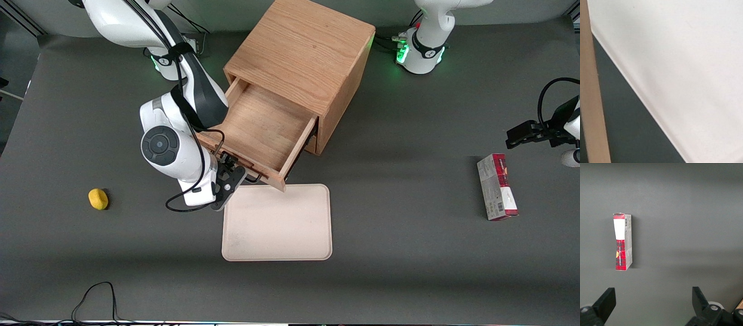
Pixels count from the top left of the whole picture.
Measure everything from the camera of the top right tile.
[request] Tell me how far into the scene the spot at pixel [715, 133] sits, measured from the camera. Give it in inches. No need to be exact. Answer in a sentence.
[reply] From where the picture was taken, the spot at pixel [715, 133] is about 14 inches away.
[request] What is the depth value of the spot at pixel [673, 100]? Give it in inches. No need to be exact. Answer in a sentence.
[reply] The camera sees the spot at pixel [673, 100] at a depth of 15 inches.
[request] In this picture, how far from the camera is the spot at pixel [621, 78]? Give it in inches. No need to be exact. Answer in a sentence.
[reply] From the viewpoint of this photo, the spot at pixel [621, 78] is 15 inches away.
